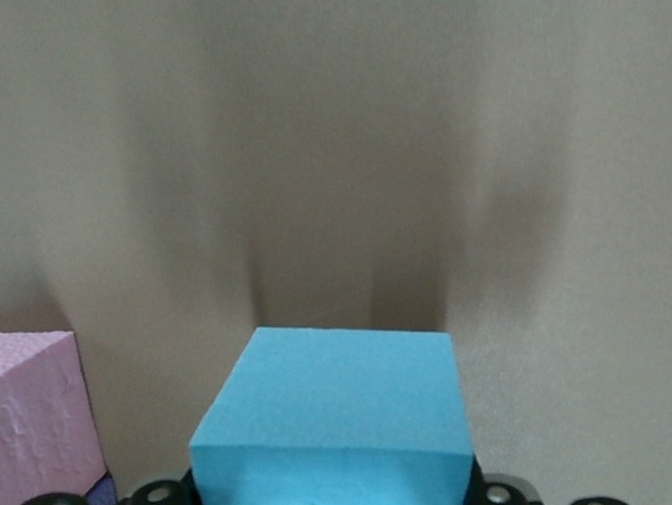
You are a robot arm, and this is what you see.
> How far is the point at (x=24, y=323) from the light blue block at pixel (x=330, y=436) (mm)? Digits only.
156
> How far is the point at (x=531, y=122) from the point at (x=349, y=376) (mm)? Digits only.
95
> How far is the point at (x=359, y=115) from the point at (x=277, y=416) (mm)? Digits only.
97
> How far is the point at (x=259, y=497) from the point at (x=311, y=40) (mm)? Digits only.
130
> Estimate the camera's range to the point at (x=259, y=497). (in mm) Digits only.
116
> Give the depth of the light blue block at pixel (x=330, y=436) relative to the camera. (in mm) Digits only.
114
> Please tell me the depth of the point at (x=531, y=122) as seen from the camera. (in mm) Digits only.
162
